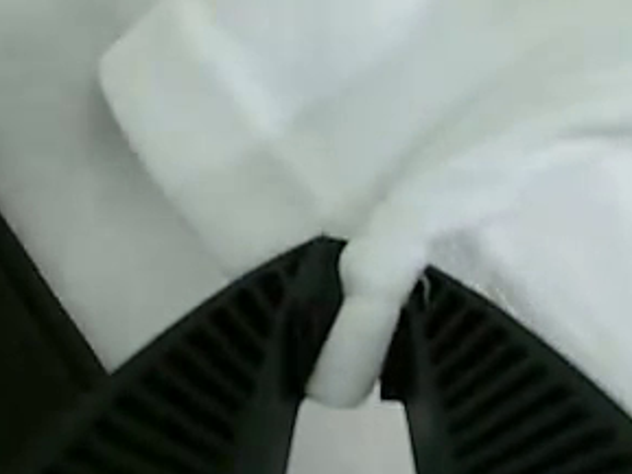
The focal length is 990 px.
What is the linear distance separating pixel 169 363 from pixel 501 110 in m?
0.060

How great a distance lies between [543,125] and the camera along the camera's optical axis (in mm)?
136

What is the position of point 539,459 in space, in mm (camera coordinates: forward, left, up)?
(93, -21, -21)

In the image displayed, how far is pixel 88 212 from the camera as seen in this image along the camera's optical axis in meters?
0.172

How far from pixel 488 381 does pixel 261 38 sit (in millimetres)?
64

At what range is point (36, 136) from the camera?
0.165 metres

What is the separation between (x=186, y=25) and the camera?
5.69 inches

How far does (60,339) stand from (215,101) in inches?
2.26

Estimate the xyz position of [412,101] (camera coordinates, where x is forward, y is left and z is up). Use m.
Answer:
(0.143, -0.014, 0.020)

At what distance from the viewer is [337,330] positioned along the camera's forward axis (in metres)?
0.126

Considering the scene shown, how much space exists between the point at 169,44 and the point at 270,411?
6.4 cm

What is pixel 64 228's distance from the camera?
17.4 centimetres

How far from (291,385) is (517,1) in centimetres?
6.4

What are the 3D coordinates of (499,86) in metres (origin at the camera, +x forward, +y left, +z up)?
(0.139, -0.026, 0.022)

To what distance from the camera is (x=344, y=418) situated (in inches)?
7.64

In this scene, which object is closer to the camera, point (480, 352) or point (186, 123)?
point (480, 352)

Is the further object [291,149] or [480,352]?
[291,149]

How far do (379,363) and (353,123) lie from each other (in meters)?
0.038

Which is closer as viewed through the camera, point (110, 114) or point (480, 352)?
point (480, 352)

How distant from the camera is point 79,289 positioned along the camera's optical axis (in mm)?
181

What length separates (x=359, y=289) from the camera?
0.127 metres
